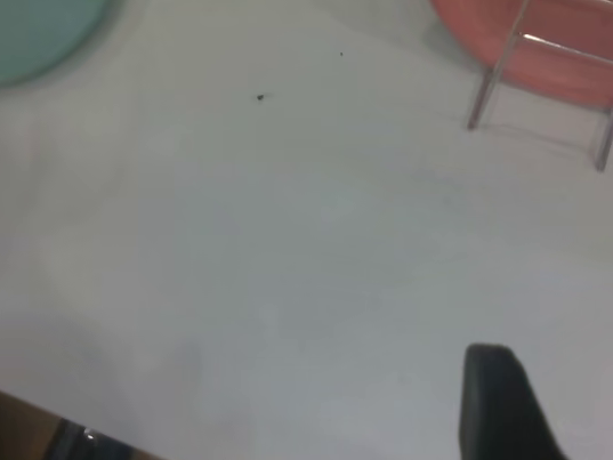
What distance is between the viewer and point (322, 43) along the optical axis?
50.9 cm

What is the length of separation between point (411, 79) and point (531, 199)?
0.120 metres

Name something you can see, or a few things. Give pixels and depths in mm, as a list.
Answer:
- green plate (24,0): 549 mm

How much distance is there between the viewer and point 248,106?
49.8 cm

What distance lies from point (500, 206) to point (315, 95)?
0.496 feet

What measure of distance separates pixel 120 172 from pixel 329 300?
0.177 m

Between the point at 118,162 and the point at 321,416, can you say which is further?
the point at 118,162

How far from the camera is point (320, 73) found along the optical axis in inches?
19.70

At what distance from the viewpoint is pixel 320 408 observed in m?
0.417

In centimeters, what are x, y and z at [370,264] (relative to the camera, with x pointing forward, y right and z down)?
(44.5, 4.1, 2.2)

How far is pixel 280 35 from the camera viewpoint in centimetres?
51.7

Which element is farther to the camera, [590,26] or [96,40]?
[96,40]

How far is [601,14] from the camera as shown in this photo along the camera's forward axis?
16.75 inches

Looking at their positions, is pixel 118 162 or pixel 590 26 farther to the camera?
pixel 118 162

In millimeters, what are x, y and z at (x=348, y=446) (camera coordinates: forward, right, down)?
(407, 25, 126)

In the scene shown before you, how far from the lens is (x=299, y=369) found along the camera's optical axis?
427mm

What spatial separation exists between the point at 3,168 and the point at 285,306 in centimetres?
23.4

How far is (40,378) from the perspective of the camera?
446 mm
